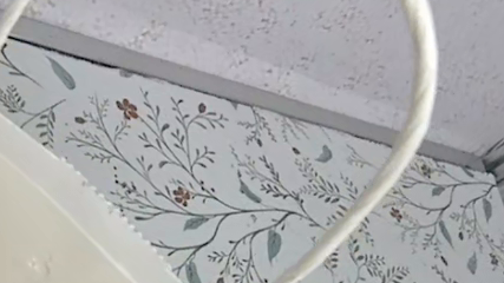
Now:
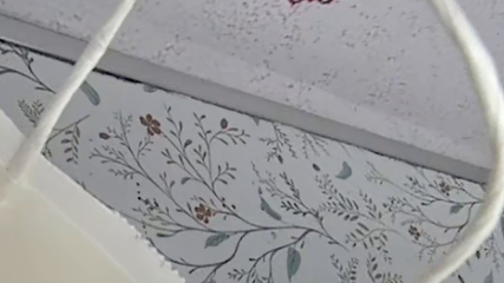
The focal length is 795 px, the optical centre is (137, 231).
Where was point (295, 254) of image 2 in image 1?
[276, 236]
